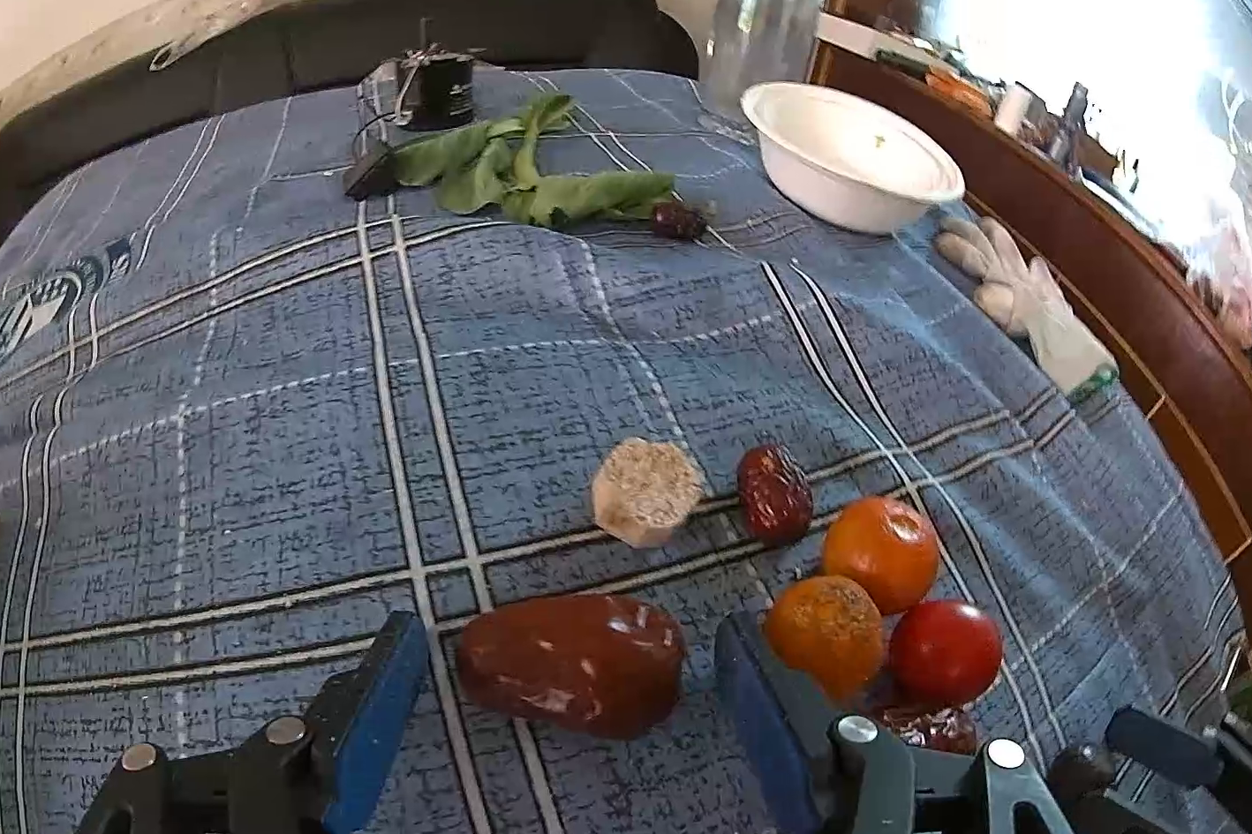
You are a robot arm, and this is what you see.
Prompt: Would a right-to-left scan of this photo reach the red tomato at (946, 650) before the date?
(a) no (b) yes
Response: (b)

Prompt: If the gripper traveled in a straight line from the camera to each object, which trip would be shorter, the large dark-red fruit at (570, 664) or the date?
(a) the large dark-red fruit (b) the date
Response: (a)

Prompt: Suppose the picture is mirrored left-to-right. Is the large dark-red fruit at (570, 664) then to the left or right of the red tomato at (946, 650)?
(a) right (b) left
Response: (a)

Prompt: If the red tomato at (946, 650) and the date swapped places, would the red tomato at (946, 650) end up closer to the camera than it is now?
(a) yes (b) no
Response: (b)

